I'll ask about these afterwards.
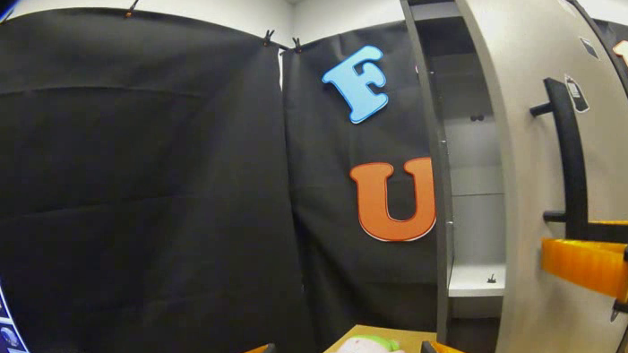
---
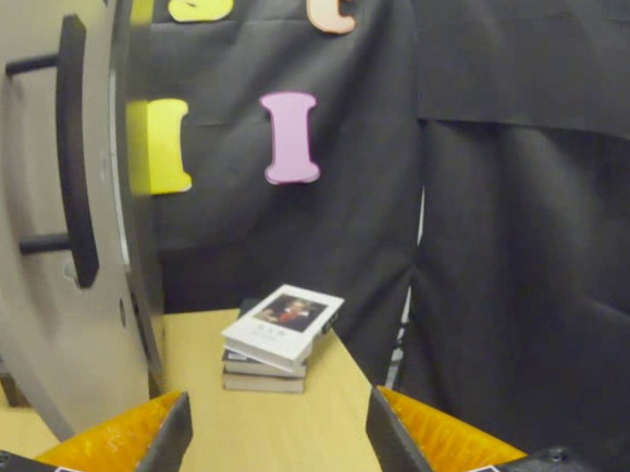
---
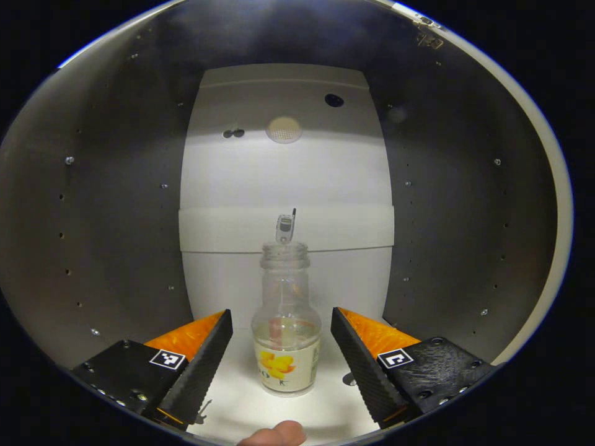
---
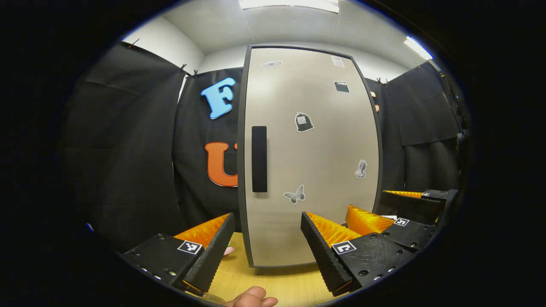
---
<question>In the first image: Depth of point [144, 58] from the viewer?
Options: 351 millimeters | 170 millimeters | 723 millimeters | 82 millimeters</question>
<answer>723 millimeters</answer>
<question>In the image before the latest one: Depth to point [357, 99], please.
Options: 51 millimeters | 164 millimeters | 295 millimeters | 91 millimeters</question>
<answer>295 millimeters</answer>
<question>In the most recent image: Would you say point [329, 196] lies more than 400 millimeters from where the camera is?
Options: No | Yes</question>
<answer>No</answer>
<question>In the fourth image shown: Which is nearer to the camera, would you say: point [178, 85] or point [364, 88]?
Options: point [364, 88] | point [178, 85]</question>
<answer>point [364, 88]</answer>
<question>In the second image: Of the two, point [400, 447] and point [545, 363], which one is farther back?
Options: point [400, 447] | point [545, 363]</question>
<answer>point [545, 363]</answer>
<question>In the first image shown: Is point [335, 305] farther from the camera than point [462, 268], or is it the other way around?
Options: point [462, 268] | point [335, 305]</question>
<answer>point [335, 305]</answer>
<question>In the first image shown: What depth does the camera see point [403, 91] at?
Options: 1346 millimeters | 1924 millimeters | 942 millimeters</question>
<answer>942 millimeters</answer>
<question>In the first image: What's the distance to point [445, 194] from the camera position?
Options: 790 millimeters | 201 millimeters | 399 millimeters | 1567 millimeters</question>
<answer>399 millimeters</answer>
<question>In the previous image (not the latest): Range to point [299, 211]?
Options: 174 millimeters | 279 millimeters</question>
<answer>279 millimeters</answer>
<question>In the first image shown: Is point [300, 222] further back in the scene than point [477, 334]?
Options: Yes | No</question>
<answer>Yes</answer>
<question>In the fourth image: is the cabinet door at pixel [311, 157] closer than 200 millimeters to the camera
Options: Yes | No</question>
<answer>No</answer>
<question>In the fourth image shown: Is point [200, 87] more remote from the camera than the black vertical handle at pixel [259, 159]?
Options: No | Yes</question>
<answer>Yes</answer>
